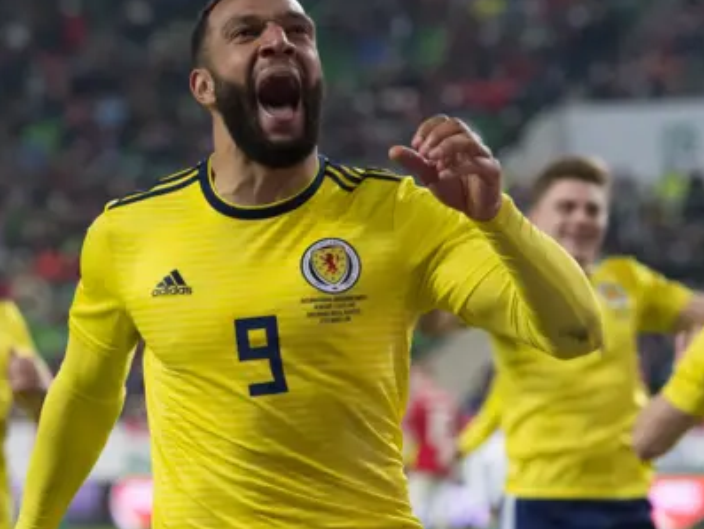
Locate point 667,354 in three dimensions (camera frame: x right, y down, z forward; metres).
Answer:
(3.54, 1.00, 41.88)

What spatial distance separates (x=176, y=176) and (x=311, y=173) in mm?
548

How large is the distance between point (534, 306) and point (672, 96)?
45822 millimetres

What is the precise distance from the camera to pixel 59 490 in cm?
955

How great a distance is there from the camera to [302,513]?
8466 millimetres

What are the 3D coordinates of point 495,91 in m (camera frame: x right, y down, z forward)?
(2.09, -2.51, 54.18)

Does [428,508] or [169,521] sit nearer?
[169,521]

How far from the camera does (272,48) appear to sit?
27.9 ft

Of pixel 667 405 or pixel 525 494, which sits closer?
pixel 667 405

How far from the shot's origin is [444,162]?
729cm

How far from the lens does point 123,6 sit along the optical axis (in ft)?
200

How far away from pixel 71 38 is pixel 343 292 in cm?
5222

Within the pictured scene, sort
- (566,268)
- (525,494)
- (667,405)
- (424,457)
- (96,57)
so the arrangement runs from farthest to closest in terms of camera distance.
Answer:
1. (96,57)
2. (424,457)
3. (525,494)
4. (667,405)
5. (566,268)

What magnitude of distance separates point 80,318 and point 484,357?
37.9 metres

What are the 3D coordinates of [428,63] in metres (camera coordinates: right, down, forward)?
(1.18, -3.10, 57.51)

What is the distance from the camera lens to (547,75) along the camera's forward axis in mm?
54731

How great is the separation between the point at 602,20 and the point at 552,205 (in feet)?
134

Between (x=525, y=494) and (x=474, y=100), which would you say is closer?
(x=525, y=494)

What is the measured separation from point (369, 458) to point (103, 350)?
94 centimetres

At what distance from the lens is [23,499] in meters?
9.64

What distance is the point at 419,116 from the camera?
5354 centimetres

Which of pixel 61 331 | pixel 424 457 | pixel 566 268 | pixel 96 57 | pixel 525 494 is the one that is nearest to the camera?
pixel 566 268

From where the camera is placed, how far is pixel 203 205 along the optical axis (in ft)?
29.2
